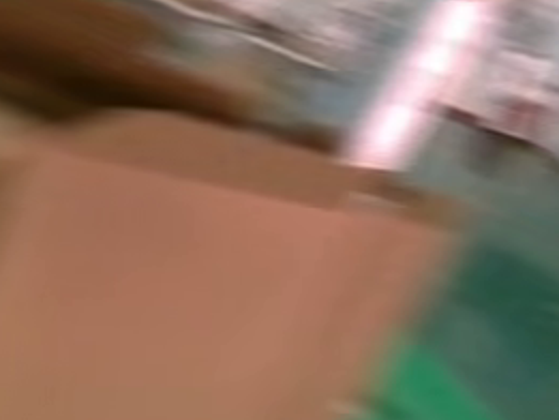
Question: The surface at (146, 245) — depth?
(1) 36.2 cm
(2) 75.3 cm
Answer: 1

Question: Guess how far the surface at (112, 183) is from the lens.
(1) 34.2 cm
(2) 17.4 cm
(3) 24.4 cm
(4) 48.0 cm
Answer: 1

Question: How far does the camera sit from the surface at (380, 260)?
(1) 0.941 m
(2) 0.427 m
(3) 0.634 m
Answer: 2

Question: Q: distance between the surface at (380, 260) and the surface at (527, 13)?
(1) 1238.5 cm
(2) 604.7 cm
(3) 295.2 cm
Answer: 3

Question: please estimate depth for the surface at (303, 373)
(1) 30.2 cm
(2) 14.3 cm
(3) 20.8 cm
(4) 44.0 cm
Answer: 4

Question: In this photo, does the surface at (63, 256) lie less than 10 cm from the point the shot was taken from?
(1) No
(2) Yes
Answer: 1

